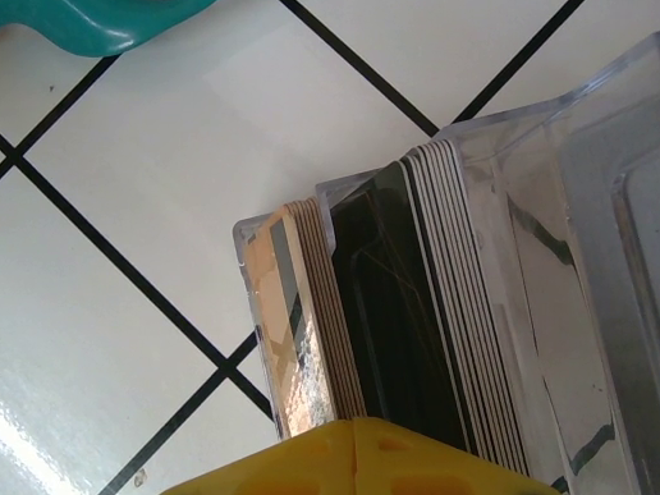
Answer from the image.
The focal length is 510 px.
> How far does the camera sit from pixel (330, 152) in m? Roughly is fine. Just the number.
0.16
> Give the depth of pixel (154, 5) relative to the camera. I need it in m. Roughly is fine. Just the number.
0.15
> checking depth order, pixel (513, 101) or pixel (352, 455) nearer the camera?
pixel (352, 455)
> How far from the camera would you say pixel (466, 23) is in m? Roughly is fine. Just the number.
0.16
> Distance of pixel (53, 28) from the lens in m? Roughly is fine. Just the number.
0.15
